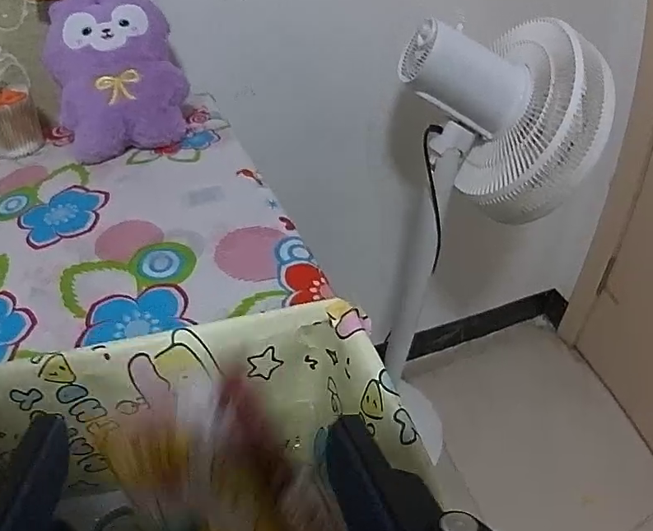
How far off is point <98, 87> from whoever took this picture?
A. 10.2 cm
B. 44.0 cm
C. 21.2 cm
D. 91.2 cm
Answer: B.
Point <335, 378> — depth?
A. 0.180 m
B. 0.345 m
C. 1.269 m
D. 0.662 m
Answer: A.
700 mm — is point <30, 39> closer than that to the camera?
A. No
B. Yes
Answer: B.
